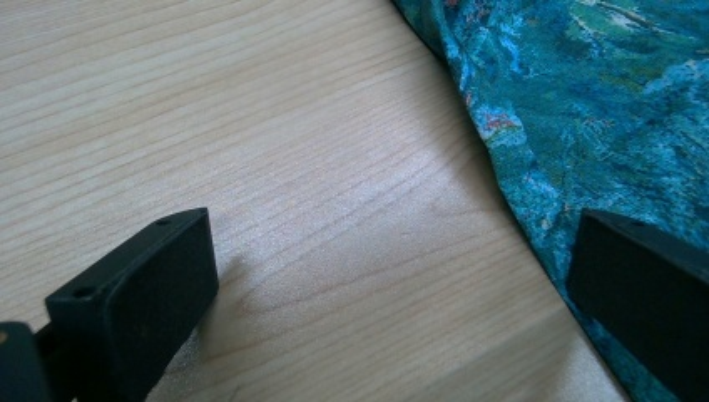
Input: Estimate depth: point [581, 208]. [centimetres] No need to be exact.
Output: 10 centimetres.
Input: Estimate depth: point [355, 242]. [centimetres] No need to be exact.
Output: 10 centimetres.
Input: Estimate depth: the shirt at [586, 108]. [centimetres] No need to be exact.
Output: 12 centimetres.
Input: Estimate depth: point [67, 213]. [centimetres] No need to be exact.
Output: 11 centimetres.
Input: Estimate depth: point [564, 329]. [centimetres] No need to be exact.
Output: 9 centimetres.
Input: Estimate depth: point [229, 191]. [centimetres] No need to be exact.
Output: 11 centimetres.
